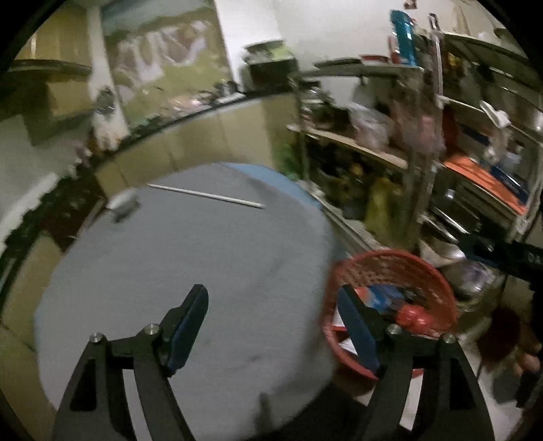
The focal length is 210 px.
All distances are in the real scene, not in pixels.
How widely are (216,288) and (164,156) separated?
1386 mm

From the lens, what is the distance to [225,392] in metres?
0.181

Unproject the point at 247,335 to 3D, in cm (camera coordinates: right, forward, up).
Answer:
(-2.8, 23.3, -12.7)

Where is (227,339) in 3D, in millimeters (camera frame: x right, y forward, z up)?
(-54, 233, -134)

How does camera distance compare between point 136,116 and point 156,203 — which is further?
point 136,116

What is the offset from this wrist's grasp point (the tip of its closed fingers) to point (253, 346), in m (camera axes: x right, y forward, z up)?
(-0.021, 0.090, -0.102)

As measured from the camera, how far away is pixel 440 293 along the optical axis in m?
0.269

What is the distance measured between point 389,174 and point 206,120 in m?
1.231

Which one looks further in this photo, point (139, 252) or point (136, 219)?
point (136, 219)

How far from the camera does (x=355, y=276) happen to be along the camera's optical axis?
0.364 meters

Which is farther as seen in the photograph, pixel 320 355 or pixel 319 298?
pixel 319 298

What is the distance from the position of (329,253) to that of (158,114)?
6.778 ft

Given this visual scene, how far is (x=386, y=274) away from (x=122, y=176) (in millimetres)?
1702

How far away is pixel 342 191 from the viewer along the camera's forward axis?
34.51 inches

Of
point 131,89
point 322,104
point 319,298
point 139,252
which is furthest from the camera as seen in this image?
point 131,89

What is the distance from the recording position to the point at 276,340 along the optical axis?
0.223 m

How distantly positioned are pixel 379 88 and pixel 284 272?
114.7cm

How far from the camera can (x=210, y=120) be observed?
4.241 feet

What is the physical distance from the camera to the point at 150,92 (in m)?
1.389

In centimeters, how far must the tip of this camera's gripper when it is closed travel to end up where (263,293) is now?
15.3

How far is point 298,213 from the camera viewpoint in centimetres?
37.8

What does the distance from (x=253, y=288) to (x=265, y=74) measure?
1.701 m

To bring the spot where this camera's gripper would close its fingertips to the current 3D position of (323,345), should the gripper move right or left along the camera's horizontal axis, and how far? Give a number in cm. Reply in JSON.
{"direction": "right", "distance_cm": 7.0}

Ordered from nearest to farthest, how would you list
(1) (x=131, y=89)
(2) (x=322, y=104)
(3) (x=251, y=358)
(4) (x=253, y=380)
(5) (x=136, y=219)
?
(4) (x=253, y=380), (3) (x=251, y=358), (5) (x=136, y=219), (2) (x=322, y=104), (1) (x=131, y=89)

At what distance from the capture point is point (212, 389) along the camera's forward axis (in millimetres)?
184

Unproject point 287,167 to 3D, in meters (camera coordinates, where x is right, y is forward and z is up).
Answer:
(0.139, 1.662, 0.539)

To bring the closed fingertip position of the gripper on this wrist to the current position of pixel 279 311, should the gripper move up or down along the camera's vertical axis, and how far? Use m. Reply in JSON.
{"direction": "down", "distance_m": 0.066}
